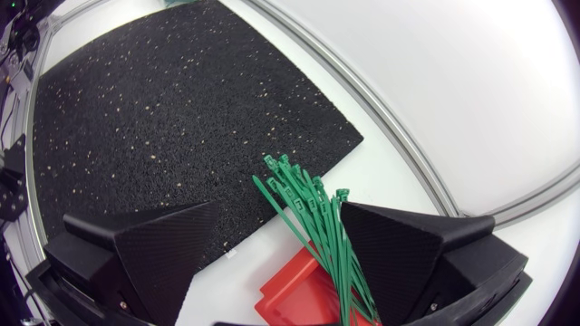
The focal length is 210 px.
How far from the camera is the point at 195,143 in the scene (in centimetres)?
28.3

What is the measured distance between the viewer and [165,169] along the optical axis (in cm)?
25.4

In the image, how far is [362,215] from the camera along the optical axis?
0.268 ft

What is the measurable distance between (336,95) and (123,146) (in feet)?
1.383

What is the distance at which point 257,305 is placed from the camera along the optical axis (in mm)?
171

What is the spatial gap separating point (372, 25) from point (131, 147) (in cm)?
50.7

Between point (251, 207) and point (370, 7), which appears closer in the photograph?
point (251, 207)

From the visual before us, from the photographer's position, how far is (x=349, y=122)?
38.5cm

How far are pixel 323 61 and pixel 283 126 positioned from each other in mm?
239

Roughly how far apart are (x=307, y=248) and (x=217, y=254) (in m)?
0.115

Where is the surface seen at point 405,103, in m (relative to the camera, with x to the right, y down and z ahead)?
(0.278, -0.110, 0.393)

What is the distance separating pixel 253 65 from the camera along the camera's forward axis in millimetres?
381

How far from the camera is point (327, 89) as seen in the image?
1.416 ft

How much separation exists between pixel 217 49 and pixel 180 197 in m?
0.306

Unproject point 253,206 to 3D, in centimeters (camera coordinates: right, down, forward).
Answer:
(-3.8, 7.3, 27.0)

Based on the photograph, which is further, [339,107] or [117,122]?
[339,107]

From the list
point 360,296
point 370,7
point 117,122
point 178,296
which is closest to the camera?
point 178,296

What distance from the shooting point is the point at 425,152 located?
399 mm

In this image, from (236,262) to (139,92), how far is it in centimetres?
31.7

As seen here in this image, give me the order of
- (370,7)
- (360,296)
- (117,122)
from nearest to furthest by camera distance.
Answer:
(360,296) → (117,122) → (370,7)

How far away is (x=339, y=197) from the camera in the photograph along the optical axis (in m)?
0.220

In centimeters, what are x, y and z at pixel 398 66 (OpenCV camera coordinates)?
(24.9, -18.4, 36.1)

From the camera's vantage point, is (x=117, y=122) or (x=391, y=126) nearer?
(x=117, y=122)
